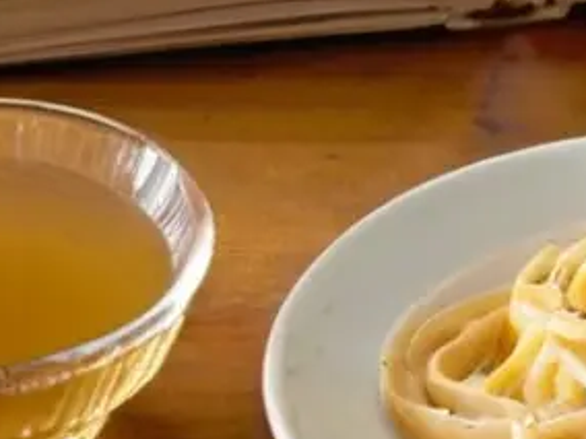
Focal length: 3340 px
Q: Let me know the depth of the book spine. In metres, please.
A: approximately 0.900 m
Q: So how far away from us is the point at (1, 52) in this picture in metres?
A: approximately 0.862 m
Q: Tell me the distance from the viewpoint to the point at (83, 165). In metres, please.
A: approximately 0.748 m
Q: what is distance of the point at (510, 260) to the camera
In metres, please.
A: approximately 0.753 m
